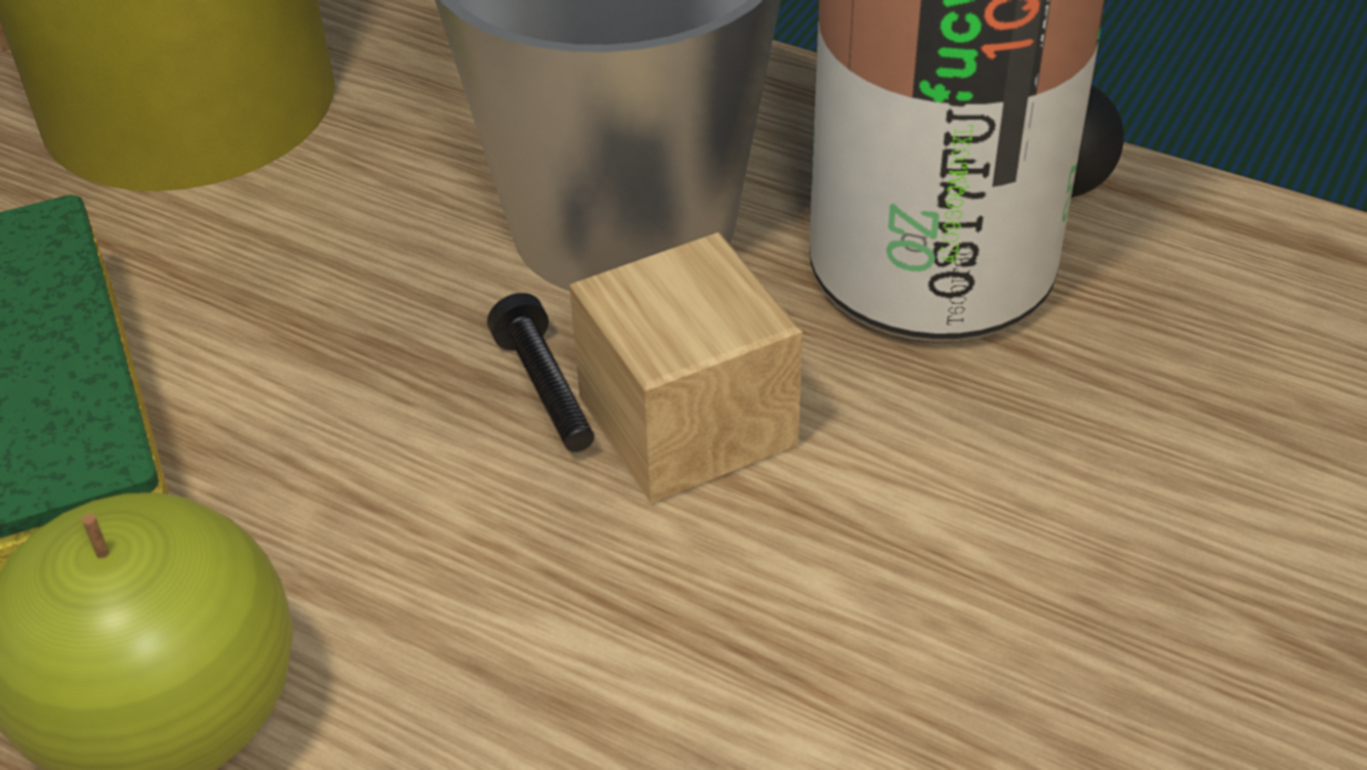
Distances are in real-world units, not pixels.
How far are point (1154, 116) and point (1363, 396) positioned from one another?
1.620 meters

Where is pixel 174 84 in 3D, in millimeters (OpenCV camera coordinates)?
(-140, -82, 471)

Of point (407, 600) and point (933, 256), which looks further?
point (933, 256)

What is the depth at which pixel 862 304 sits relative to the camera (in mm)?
439

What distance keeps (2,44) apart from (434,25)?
0.448 feet

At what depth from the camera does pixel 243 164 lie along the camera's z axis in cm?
49.7

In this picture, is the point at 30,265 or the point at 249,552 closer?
the point at 249,552

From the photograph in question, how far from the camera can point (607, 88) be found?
0.396 meters

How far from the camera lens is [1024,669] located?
1.218ft

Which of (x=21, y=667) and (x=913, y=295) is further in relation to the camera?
(x=913, y=295)

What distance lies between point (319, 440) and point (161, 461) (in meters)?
0.038

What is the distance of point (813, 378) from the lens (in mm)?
435

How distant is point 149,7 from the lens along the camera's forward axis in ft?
1.488

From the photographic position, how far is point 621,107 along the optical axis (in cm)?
40.2

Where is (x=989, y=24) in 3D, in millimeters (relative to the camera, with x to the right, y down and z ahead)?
(66, -78, 371)

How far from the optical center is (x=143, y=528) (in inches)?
13.10

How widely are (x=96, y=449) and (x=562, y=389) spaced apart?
10.9 cm

